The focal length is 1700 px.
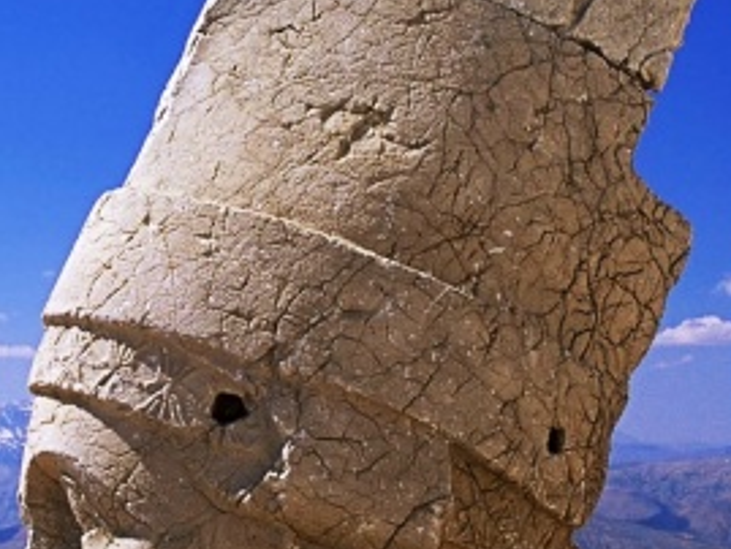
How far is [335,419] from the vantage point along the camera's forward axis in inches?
165

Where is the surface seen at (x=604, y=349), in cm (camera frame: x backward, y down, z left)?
(-475, 21, -65)

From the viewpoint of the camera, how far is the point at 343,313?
421 cm

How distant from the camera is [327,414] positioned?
13.7 ft

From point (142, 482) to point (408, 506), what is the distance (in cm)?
67

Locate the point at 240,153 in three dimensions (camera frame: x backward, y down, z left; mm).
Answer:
(-4468, -317, 328)

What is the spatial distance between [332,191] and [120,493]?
0.94m

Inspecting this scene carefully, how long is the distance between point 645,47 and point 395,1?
76cm

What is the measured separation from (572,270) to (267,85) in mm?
950

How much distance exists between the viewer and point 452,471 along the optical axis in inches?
169

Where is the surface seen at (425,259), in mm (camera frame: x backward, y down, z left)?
(-4377, -38, -150)

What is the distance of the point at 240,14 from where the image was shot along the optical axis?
467 cm

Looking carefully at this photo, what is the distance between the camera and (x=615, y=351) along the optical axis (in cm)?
480

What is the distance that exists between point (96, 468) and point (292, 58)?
121 cm

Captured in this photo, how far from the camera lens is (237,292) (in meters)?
4.23

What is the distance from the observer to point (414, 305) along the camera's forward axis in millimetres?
4272

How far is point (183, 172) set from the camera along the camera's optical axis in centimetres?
452

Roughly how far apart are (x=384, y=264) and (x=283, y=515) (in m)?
0.67
